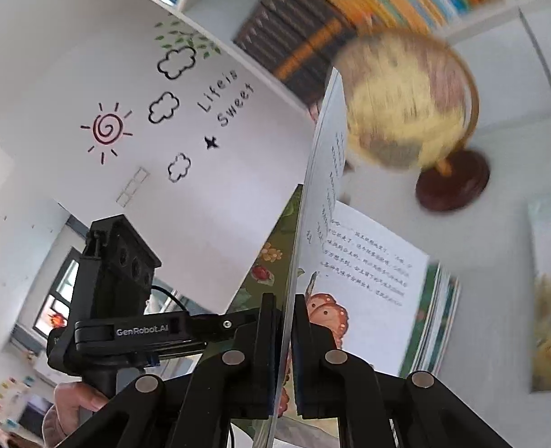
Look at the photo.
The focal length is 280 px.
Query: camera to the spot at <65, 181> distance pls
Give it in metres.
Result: about 1.217 metres
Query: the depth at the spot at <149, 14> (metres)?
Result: about 1.450 metres
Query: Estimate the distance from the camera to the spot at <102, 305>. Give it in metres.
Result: about 0.168 metres
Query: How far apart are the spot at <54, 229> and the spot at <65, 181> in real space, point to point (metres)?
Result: about 3.286 metres
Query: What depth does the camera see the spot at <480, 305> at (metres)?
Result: about 0.237 metres
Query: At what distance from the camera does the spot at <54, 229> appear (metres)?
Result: about 3.451 metres
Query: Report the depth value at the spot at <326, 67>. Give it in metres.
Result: about 0.469 metres
